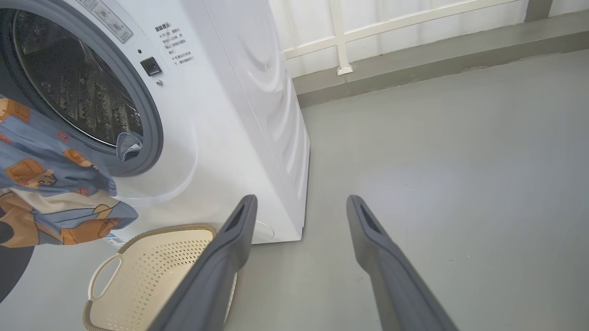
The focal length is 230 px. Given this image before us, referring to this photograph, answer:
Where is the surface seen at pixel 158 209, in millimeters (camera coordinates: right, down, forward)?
(-294, 96, 489)

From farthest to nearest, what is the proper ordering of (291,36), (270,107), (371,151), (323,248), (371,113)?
(291,36)
(371,113)
(371,151)
(323,248)
(270,107)

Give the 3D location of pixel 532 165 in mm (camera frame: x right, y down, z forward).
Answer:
(541, -1, 501)

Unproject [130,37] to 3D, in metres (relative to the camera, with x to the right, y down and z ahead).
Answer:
(-0.204, -0.159, 0.273)

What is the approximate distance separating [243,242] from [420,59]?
111.8 centimetres

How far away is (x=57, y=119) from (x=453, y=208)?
2.751ft

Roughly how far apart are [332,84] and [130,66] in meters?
0.82

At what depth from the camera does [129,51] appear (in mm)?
285

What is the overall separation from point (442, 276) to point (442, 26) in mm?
1083

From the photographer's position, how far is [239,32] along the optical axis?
1.146 feet

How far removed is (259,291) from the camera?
0.48 metres

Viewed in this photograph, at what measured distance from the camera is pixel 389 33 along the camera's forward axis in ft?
3.37

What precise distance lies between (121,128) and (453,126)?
34.64 inches

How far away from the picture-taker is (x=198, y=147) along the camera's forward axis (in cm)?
35.9

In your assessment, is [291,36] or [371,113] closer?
[371,113]

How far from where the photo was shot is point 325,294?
43.5cm

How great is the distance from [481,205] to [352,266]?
0.988 ft

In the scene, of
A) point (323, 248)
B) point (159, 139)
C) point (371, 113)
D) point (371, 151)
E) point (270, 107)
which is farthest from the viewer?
point (371, 113)

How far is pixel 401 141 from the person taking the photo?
2.289 feet

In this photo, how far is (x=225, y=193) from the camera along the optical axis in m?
0.43

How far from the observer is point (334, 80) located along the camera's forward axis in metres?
1.01

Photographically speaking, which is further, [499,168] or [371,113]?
[371,113]
